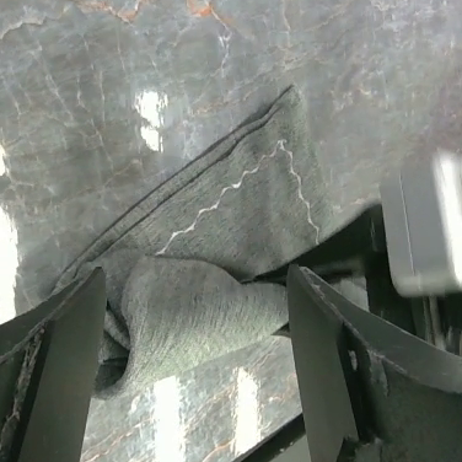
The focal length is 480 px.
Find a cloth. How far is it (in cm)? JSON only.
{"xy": [245, 208], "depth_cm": 30.3}
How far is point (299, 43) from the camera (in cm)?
30.9
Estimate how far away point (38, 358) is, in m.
0.088
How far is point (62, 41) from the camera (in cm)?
20.6
